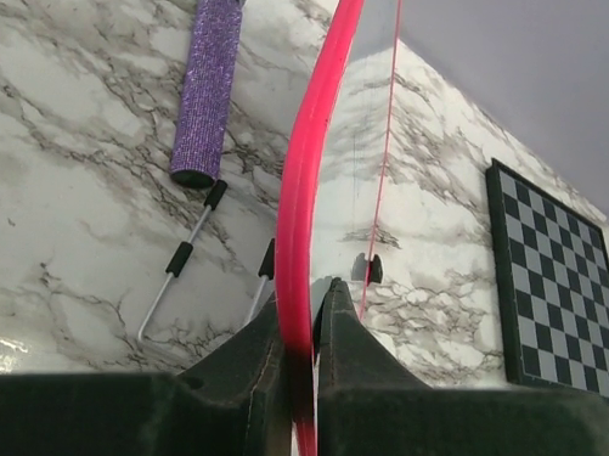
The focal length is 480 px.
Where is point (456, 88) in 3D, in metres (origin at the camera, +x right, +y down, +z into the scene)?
(0.233, -0.214, 0.720)

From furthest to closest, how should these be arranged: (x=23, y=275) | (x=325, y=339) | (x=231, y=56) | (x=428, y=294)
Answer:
(x=428, y=294) > (x=231, y=56) > (x=23, y=275) > (x=325, y=339)

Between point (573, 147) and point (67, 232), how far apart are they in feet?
2.562

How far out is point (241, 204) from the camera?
415 millimetres

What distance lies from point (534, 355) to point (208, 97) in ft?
1.542

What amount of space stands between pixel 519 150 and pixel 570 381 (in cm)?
37.8

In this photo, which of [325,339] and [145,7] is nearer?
[325,339]

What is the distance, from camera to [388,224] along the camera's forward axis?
51.8 centimetres

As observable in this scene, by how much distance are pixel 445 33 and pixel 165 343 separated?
1.847ft

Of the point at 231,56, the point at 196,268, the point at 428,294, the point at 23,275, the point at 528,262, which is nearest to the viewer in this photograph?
the point at 23,275

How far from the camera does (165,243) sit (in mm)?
364

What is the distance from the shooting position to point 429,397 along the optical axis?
0.032 m

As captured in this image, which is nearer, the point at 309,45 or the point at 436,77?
the point at 309,45

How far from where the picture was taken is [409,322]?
1.586 ft

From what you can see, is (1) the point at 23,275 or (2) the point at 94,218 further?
(2) the point at 94,218

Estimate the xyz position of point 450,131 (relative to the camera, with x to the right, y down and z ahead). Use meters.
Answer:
(0.206, -0.135, 0.662)

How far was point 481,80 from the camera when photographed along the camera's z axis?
71.2 cm

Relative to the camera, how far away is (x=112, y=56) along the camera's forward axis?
39.3 centimetres

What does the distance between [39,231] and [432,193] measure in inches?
16.84

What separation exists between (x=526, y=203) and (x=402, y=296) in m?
0.309

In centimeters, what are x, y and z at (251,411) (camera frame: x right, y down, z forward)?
(-0.5, 1.8, 4.7)

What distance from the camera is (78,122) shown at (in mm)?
358

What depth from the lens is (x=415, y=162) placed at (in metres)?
0.586
